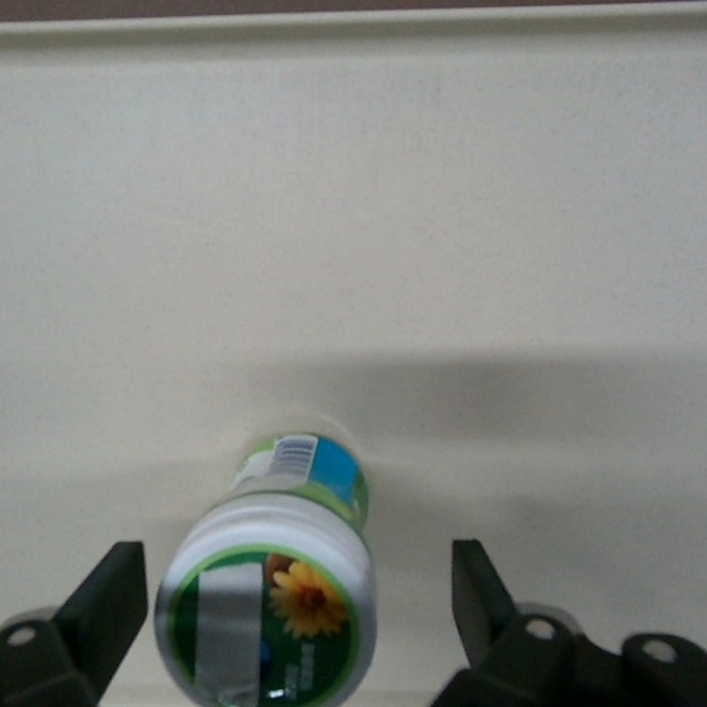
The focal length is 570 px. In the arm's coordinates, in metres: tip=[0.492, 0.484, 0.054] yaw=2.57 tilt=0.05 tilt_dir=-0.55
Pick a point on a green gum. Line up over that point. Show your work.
Green gum: at (270, 601)
Going straight down, the gripper lands at: (301, 549)
Gap right in the image ≈ -0.005 m
Gap up in the image ≈ -0.003 m
Image right, in the arm's axes = (cos(yaw), sin(yaw)) = (cos(2.57), sin(2.57)) = (-0.841, 0.541)
Image up, in the arm's axes = (-sin(yaw), cos(yaw)) = (-0.541, -0.841)
Move = gap right × image right + gap up × image up = -0.005 × (-0.841, 0.541) + (-0.003) × (-0.541, -0.841) = (0.006, 0.000) m
New position = tip + move = (0.492, 0.484) + (0.006, 0.000) = (0.498, 0.484) m
Distance to move = √(0.006² + 0.000²) = 0.006 m
Lined up before moving (within 0.02 m)? 0.006 < 0.02, so yes
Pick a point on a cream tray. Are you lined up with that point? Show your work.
Cream tray: at (301, 221)
Going straight down, the gripper lands at: (301, 549)
Gap right in the image ≈ -0.003 m
Gap up in the image ≈ 0.094 m
Image right, in the arm's axes = (cos(yaw), sin(yaw)) = (cos(2.57), sin(2.57)) = (-0.841, 0.541)
Image up, in the arm's axes = (-sin(yaw), cos(yaw)) = (-0.541, -0.841)
Move = gap right × image right + gap up × image up = -0.003 × (-0.841, 0.541) + 0.094 × (-0.541, -0.841) = (-0.048, -0.081) m
New position = tip + move = (0.492, 0.484) + (-0.048, -0.081) = (0.444, 0.403) m
Distance to move = √((-0.048)² + (-0.081)²) = 0.094 m
Lined up (within 0.02 m)? 0.094 ≥ 0.02, so no
